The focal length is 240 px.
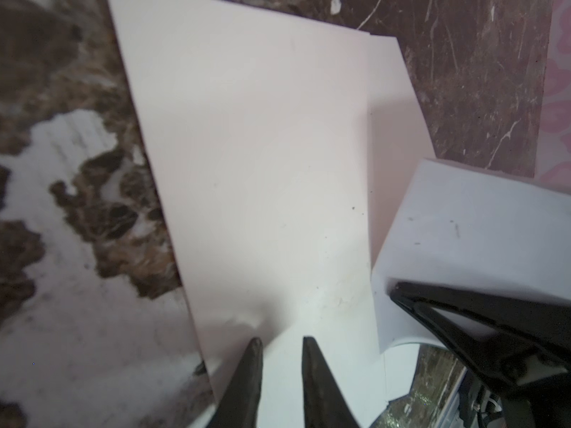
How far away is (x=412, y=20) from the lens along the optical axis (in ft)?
0.459

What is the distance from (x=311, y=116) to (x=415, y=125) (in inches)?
3.63

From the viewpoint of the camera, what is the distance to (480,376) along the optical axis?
0.139 m

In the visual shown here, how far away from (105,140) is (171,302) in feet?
0.156

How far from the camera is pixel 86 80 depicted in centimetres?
5.7

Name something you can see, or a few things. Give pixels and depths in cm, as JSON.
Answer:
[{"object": "letter", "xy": [503, 229], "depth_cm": 10.3}]

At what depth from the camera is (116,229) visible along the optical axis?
0.064 m

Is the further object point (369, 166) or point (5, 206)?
point (369, 166)

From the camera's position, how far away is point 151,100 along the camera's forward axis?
65mm

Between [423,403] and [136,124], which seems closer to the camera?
[136,124]

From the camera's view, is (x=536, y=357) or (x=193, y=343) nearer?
(x=193, y=343)

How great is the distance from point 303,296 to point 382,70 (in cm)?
11.6

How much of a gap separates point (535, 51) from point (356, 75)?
0.407 m

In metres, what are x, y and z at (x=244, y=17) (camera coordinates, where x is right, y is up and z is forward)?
(-0.014, 0.061, 0.079)

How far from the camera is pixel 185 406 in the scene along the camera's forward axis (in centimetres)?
8.2

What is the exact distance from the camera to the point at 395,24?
5.15 inches

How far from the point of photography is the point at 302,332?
0.113 metres

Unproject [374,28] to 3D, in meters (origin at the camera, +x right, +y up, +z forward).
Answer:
(0.044, 0.086, 0.120)
